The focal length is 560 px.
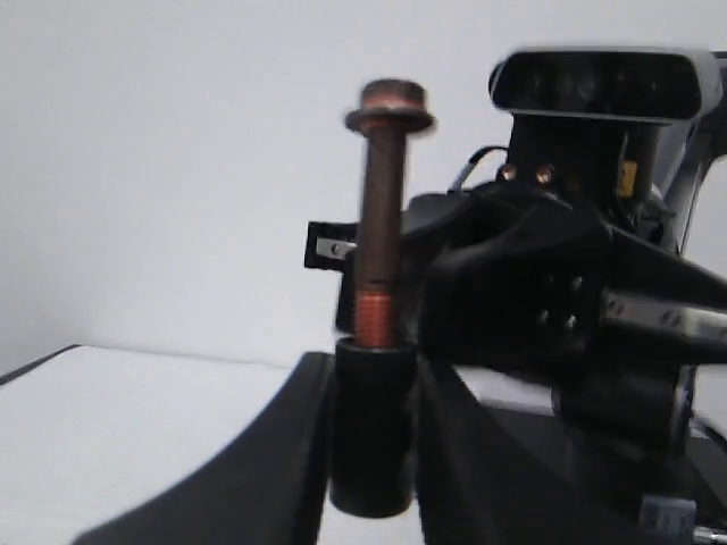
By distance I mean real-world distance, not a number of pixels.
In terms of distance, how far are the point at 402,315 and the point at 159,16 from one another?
72.5 centimetres

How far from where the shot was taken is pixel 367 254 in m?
0.113

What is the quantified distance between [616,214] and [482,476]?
0.173 metres

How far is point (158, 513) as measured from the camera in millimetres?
63

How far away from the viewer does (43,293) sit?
34.08 inches

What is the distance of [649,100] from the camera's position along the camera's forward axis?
0.191 meters

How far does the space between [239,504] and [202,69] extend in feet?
2.415

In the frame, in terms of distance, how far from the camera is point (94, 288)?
84.9 centimetres

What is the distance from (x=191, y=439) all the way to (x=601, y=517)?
0.640 metres

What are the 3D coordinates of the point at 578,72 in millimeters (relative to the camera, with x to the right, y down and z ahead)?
(77, -64, 204)

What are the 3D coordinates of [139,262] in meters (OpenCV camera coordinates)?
(-0.330, 0.021, 0.826)

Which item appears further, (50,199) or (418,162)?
(50,199)

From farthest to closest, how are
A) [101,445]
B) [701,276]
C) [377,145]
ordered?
[101,445]
[701,276]
[377,145]

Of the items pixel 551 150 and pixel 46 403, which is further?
pixel 46 403

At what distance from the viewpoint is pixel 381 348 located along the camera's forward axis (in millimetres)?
110

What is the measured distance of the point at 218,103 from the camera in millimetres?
737

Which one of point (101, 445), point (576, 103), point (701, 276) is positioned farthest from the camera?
point (101, 445)

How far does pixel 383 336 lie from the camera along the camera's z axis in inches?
4.37

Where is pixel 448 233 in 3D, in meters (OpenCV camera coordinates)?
(0.028, -0.005, 0.188)

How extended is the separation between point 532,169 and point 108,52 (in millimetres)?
696

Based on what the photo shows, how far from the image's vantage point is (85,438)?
2.068 feet

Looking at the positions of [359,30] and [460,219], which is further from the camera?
[359,30]

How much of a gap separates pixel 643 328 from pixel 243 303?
2.264 ft
